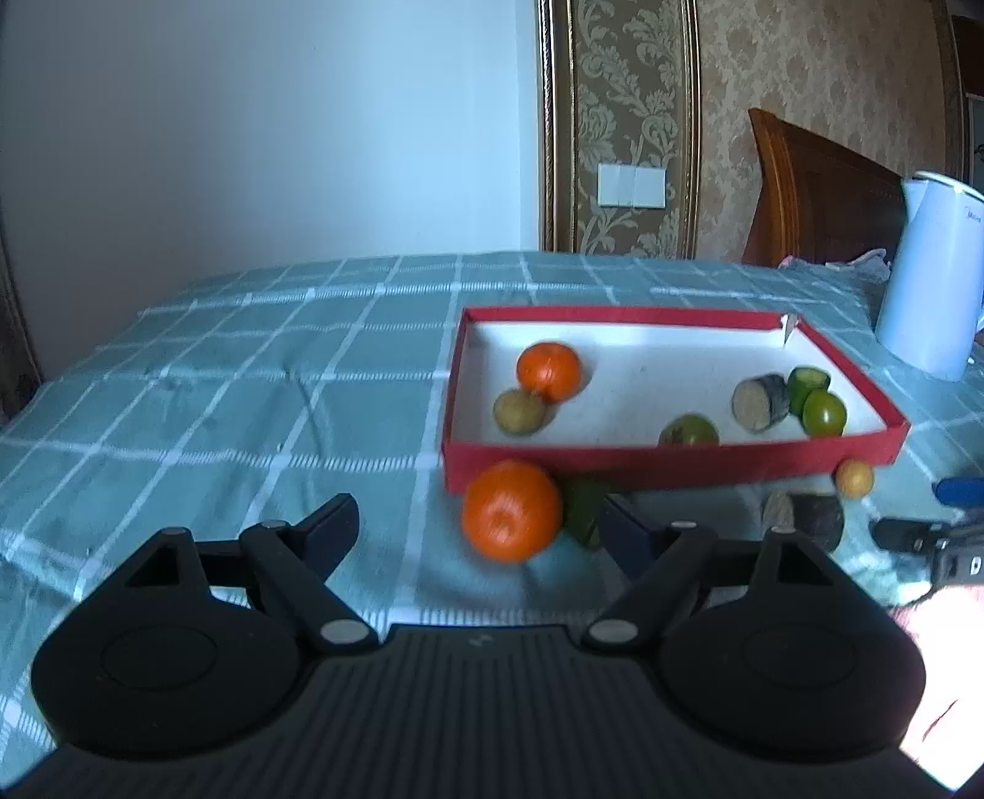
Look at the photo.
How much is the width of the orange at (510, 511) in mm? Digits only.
43
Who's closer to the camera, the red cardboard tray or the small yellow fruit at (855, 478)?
small yellow fruit
